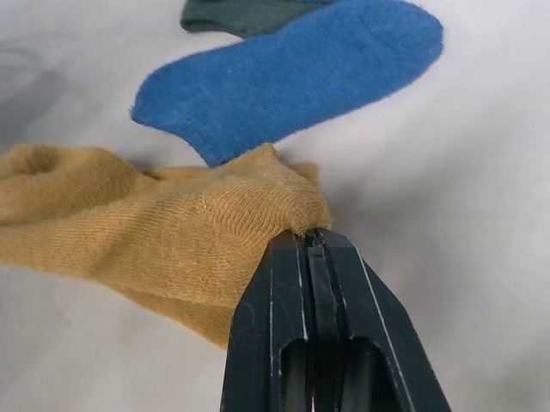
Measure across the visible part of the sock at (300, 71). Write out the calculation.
True size ~ 16.8 cm
Edge pixels: (159, 128), (435, 18)
Apparent size = sqrt((435 - 159)**2 + (128 - 18)**2) = 297 px
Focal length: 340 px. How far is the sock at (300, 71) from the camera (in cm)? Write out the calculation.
Depth = focal length * true size / apparent size = 340 * 16.8 / 297 = 19.2 cm
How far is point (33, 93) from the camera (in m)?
0.251
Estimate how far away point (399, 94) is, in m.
0.179
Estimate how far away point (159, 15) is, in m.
0.262
